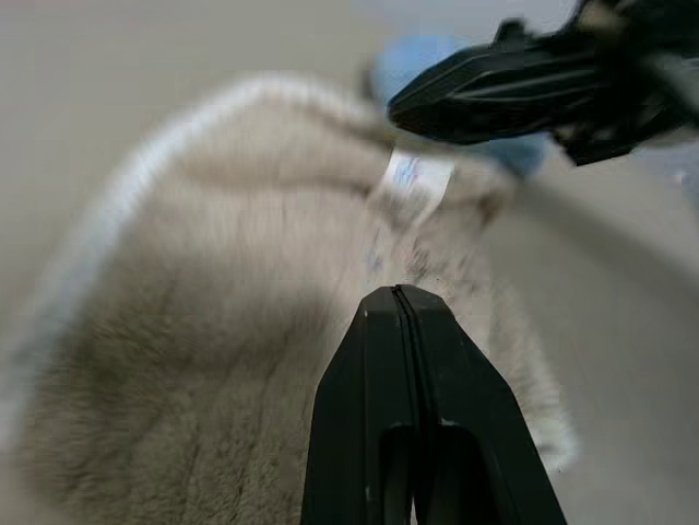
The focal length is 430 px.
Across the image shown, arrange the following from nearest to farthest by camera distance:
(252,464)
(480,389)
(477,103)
(480,389) → (252,464) → (477,103)

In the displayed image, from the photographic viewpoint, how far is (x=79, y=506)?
80 millimetres

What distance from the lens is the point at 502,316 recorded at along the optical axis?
17.1 cm

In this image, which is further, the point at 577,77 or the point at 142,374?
the point at 577,77

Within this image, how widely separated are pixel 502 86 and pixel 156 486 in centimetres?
15.3

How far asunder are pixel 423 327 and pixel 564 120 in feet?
0.46

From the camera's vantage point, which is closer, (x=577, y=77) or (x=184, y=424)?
(x=184, y=424)

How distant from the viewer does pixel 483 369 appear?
67 millimetres

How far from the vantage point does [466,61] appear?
0.474ft

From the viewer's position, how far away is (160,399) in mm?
95

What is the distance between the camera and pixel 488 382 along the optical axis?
65mm

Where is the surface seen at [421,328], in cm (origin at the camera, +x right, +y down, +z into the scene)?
(1.2, 1.1, 7.3)

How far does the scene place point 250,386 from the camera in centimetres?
10.4

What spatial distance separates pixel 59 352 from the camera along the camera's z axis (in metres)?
0.09

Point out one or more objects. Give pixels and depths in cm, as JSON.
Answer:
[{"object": "small white label", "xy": [414, 182], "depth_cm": 17.9}]

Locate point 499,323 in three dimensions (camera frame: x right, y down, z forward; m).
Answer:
(0.059, 0.023, 0.167)
